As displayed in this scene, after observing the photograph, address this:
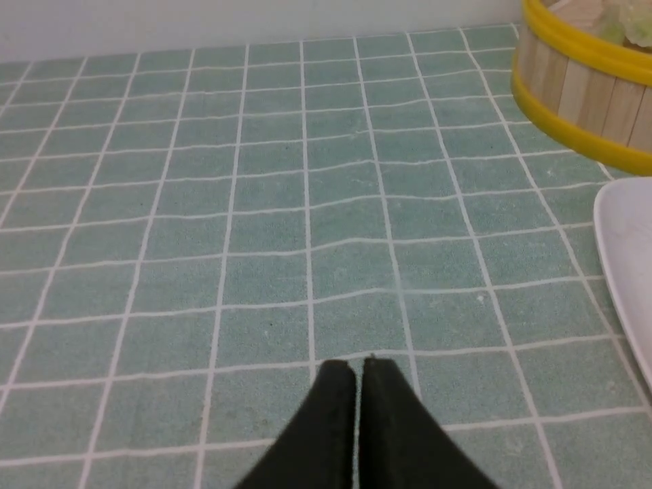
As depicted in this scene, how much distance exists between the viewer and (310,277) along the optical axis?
1.084 feet

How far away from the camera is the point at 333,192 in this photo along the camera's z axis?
38.6 cm

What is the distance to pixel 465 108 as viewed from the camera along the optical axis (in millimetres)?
454

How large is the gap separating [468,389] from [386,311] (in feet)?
0.189

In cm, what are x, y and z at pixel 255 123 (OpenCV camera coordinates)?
(-5.2, -8.9, 45.4)

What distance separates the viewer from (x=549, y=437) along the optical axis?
252 mm

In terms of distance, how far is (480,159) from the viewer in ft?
1.326

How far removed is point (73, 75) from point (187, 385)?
0.352 m

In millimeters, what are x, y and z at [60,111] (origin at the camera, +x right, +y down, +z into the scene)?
(-203, -102, 481)

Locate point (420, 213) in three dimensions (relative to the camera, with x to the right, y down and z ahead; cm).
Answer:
(5.6, -1.9, 36.5)

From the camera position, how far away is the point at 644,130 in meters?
0.366

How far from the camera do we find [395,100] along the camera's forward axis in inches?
18.43

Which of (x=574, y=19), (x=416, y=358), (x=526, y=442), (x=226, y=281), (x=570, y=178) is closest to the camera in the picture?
(x=526, y=442)

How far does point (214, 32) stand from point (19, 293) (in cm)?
31.4

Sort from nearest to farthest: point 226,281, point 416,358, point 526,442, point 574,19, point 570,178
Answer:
point 526,442 < point 416,358 < point 226,281 < point 570,178 < point 574,19

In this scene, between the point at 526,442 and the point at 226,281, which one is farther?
the point at 226,281

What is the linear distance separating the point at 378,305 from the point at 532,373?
8.0 centimetres

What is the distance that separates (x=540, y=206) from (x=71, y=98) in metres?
0.368

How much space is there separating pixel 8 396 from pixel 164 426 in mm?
77

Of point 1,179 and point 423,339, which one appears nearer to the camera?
point 423,339

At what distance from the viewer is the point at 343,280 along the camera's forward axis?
327mm

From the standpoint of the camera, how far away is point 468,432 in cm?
25.6

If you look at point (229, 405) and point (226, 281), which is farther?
point (226, 281)
